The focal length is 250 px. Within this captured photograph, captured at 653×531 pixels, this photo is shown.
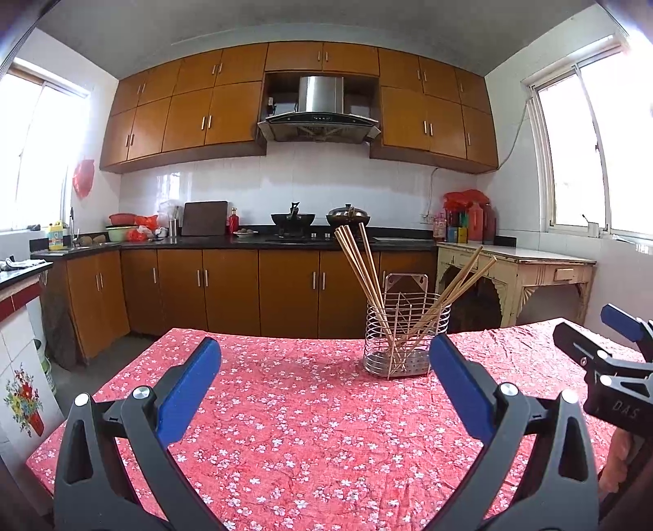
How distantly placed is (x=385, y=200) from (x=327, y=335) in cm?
119.8

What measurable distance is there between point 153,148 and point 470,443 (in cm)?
231.4

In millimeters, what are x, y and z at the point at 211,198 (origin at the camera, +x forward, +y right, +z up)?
(1946, -975, 570)

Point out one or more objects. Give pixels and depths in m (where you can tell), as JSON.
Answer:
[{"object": "kitchen counter", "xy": [245, 243], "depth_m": 1.480}, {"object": "wire metal utensil holder", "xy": [404, 339]}, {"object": "cream side table", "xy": [518, 265], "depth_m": 0.763}, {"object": "red floral cloth", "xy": [294, 411], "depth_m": 0.300}]

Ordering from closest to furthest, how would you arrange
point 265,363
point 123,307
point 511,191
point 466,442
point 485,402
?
point 485,402, point 466,442, point 265,363, point 123,307, point 511,191

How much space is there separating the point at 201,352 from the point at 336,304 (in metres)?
1.486

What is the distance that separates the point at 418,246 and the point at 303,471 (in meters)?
1.511

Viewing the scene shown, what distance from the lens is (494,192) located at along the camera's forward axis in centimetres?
181.8

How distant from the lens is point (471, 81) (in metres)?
1.547

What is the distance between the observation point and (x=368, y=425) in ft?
0.897

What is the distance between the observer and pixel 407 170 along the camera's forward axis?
2010 millimetres

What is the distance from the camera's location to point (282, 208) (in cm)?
199.4

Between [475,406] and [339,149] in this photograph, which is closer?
[475,406]

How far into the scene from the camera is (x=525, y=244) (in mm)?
1465

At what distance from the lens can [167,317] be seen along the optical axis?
1510 millimetres

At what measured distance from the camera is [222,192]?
194.6 cm

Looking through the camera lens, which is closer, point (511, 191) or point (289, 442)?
point (289, 442)

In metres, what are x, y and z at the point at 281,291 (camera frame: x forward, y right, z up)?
(1.529, -0.270, -0.161)
